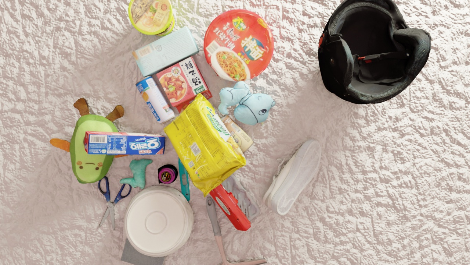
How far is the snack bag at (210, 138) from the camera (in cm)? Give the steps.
Opposite edges: (182, 111), (225, 179)
Real size ≈ 21.8 cm
Size in pixels = sqrt((225 - 182)^2 + (179 - 111)^2) = 80 px
Focal length ≈ 340 px
Distance from the camera = focal length * real size / size in pixels = 340 * 21.8 / 80 = 92.7 cm
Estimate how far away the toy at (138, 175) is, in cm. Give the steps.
Opposite edges: (141, 158), (133, 187)
Real size ≈ 8.8 cm
Size in pixels = sqrt((141 - 133)^2 + (187 - 158)^2) = 30 px
Distance from the camera = focal length * real size / size in pixels = 340 * 8.8 / 30 = 99.7 cm
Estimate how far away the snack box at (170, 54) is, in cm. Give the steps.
Opposite edges: (137, 65), (194, 38)
Real size ≈ 17.7 cm
Size in pixels = sqrt((194 - 137)^2 + (65 - 38)^2) = 63 px
Distance from the camera = focal length * real size / size in pixels = 340 * 17.7 / 63 = 95.5 cm
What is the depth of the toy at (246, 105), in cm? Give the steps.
Opposite edges: (220, 91), (267, 117)
Real size ≈ 15.3 cm
Size in pixels = sqrt((267 - 220)^2 + (117 - 91)^2) = 54 px
Distance from the camera = focal length * real size / size in pixels = 340 * 15.3 / 54 = 96.3 cm
